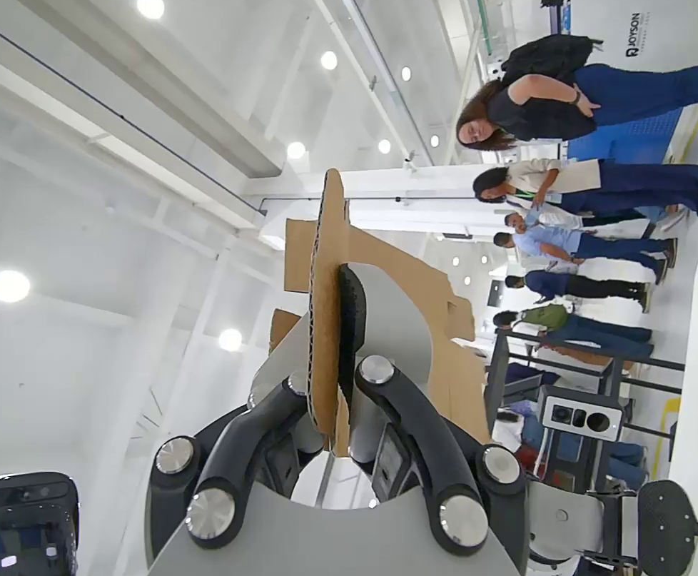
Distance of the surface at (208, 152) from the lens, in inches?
Its depth is about 148.7 inches.

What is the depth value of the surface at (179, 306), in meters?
Somewhere near 3.728 meters.

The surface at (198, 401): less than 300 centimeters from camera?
no

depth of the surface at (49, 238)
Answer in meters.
Roughly 2.876 meters.

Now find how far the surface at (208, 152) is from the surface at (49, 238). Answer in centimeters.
It comes to 171.6 centimeters.

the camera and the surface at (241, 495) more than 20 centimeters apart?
no

